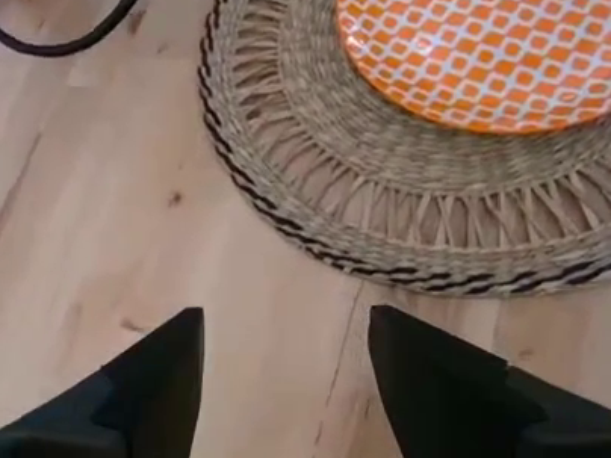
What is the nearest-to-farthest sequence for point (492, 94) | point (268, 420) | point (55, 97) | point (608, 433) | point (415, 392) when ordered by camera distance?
1. point (608, 433)
2. point (415, 392)
3. point (268, 420)
4. point (492, 94)
5. point (55, 97)

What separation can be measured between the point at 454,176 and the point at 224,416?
206 mm

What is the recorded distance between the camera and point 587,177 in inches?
12.39

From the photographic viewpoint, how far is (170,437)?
73 mm

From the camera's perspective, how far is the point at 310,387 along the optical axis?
0.29 m

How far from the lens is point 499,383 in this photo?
0.07 meters

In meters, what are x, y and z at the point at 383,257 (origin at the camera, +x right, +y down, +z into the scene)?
(0.046, 0.018, 0.309)

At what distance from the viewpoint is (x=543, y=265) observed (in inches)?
11.68

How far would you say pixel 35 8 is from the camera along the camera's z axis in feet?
1.42

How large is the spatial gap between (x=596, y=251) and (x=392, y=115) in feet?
0.47

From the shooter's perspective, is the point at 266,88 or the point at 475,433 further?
the point at 266,88

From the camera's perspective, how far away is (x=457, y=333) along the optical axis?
29.3cm

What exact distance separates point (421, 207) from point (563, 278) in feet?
0.28

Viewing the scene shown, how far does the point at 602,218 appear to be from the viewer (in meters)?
0.30

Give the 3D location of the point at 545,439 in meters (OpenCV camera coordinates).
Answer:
(0.026, 0.023, 0.057)

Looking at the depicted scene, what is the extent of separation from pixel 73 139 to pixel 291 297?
219 millimetres

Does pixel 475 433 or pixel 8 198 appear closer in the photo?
pixel 475 433
